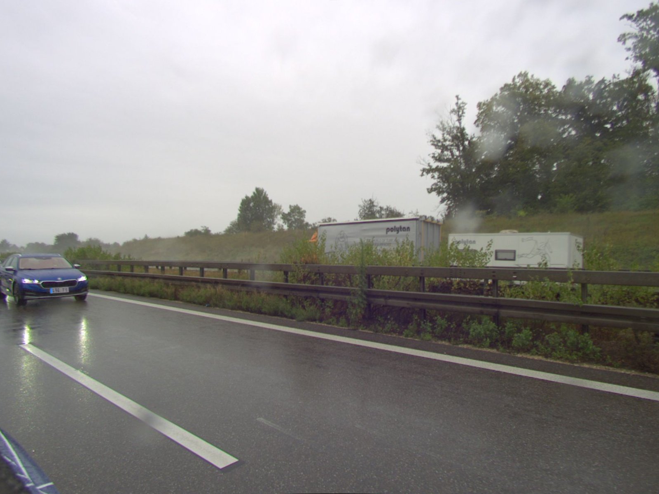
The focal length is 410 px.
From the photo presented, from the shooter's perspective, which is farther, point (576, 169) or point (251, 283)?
point (576, 169)

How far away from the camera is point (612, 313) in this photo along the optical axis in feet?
17.8

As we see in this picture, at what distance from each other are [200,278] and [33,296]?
15.4ft

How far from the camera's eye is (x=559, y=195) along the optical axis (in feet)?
134

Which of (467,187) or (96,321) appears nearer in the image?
(96,321)

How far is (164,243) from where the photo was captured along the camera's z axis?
8010 cm

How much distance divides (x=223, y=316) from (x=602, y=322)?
28.6 ft

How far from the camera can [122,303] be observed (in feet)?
41.5

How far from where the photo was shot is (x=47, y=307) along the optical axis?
12082 millimetres

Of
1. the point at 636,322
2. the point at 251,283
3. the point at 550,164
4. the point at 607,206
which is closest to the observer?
the point at 636,322

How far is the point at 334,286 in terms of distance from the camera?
31.0 ft

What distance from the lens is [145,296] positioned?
46.2 ft

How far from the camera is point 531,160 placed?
149 ft

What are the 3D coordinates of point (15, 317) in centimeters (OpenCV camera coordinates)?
(-746, 164, 992)

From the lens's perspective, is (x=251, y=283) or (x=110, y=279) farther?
(x=110, y=279)

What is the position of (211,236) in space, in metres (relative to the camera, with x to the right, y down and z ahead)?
(-20.59, -1.73, 72.28)

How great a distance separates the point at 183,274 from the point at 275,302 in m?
7.45

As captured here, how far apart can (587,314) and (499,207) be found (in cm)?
4884

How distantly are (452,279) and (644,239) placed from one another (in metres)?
26.0

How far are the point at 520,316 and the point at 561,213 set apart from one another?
114 ft

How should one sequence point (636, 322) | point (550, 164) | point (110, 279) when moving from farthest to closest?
1. point (550, 164)
2. point (110, 279)
3. point (636, 322)

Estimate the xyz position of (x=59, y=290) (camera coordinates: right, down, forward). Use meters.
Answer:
(-8.00, 1.25, 12.33)

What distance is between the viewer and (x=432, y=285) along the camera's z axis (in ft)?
24.8
